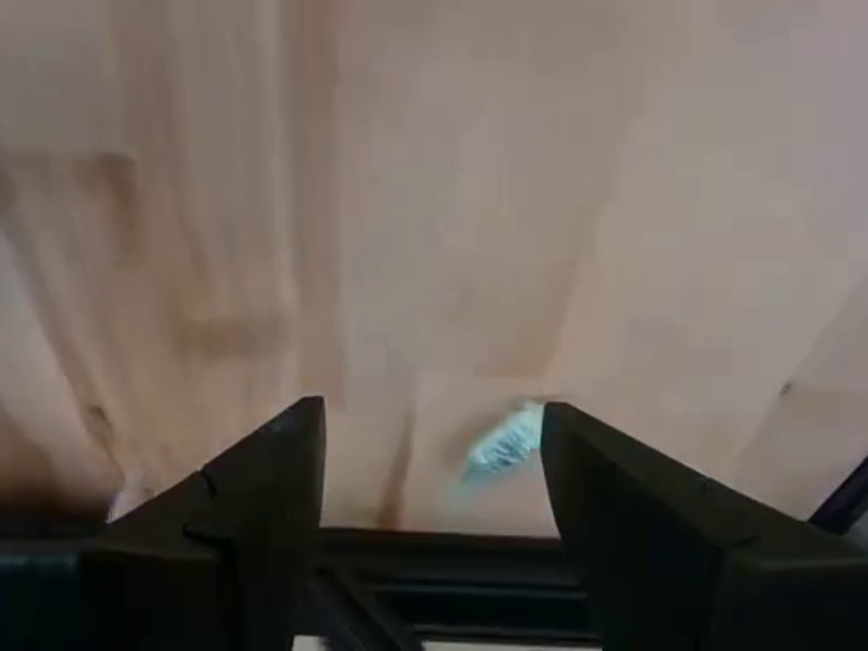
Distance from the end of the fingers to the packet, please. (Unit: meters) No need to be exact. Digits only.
0.14
